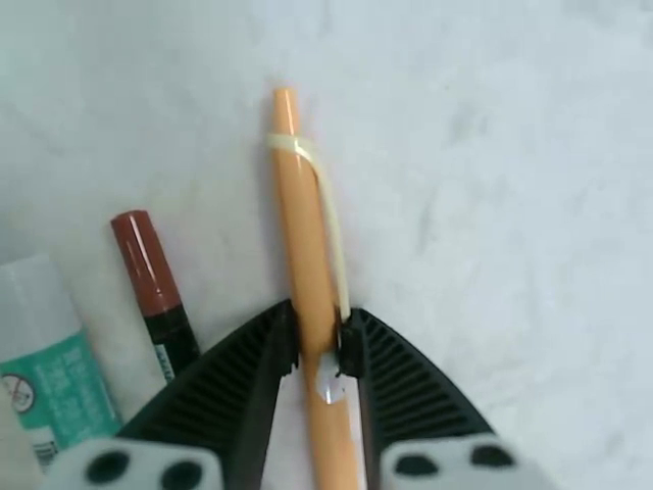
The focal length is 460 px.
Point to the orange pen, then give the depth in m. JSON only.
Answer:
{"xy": [301, 218], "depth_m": 0.118}

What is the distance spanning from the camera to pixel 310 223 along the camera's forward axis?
0.119 meters

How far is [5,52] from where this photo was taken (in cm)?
11.2

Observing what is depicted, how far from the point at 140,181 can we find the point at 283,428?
0.078m

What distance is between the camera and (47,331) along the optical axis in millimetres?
110

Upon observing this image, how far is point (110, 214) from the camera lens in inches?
4.71

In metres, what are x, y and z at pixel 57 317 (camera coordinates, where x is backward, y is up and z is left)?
(-0.112, -0.018, 0.068)

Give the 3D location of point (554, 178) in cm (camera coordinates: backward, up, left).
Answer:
(-12.3, 1.8, -5.8)

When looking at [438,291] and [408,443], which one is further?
[438,291]

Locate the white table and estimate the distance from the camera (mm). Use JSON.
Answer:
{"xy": [490, 153], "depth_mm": 121}

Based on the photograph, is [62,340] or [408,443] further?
[62,340]

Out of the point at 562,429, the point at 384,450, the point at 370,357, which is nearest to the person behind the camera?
the point at 384,450

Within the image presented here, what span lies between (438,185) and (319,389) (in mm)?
62

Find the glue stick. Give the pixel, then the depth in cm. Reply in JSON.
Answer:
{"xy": [46, 352], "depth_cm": 10.9}

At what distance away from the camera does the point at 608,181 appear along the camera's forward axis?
0.123 metres

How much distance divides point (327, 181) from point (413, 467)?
72 millimetres

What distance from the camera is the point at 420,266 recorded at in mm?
125

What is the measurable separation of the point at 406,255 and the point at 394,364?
3.4cm

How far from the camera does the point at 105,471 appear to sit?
6.9cm

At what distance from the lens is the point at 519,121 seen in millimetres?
120

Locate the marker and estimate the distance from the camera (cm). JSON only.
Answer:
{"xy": [154, 281], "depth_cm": 11.5}
